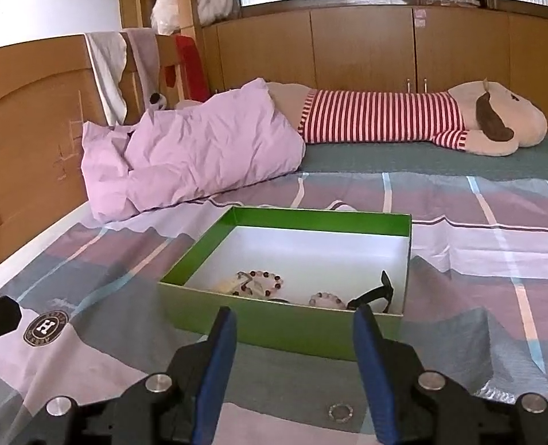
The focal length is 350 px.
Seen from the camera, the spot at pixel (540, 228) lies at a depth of 49.3cm.
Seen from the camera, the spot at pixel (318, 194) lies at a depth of 73.8cm.
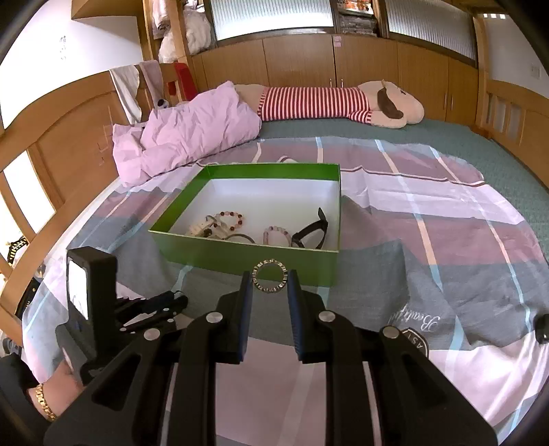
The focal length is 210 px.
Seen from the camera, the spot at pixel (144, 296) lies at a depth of 27.2cm.
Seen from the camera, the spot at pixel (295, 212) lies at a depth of 37.6cm.
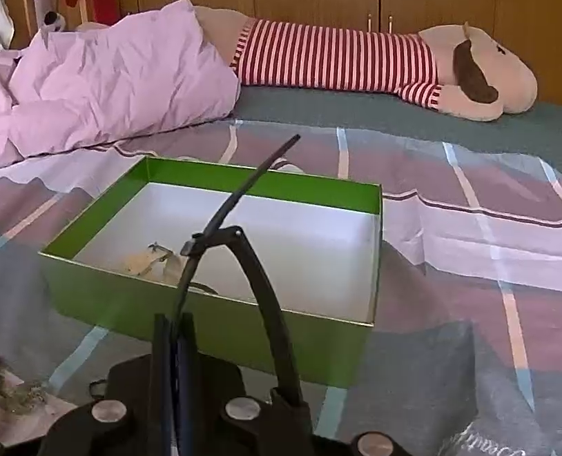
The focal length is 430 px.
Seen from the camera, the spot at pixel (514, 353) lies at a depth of 33.8cm.
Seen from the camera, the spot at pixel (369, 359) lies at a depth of 33.4cm.
